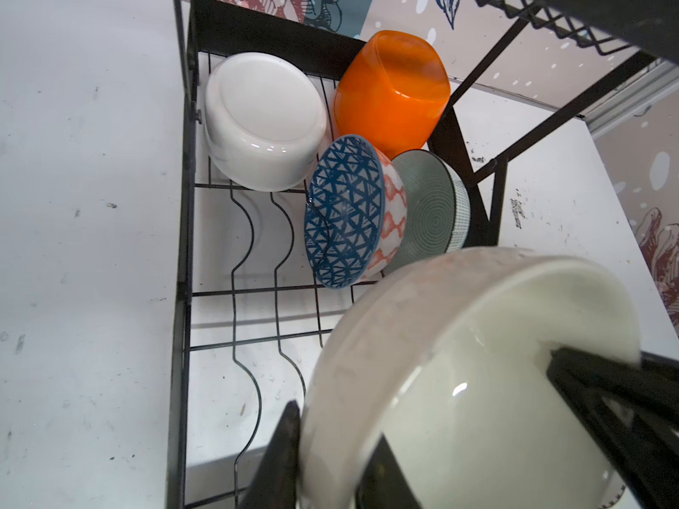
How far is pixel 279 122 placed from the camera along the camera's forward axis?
229 mm

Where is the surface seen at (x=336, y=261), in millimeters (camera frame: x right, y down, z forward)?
(-4, 6, 271)

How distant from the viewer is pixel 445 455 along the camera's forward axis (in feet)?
0.424

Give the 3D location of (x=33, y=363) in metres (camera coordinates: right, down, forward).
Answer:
(-0.209, 0.069, 0.186)

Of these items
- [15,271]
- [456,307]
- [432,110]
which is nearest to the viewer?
[456,307]

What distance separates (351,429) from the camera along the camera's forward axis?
0.062 metres

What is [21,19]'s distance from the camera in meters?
0.249

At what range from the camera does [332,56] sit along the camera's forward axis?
317 millimetres

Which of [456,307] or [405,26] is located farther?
[405,26]

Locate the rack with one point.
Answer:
(188, 221)

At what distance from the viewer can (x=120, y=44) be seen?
279 mm

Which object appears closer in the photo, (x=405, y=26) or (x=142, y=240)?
(x=142, y=240)

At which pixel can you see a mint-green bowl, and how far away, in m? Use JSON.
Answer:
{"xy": [431, 207], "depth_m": 0.245}

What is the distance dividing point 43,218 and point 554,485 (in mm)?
350

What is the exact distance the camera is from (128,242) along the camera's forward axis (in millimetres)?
229

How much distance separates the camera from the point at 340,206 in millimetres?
285

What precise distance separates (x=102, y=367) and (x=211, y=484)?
111 mm

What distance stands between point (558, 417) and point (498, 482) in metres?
0.036

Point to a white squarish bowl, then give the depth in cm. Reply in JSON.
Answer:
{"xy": [267, 119], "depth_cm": 22.6}

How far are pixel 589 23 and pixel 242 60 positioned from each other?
0.228 meters
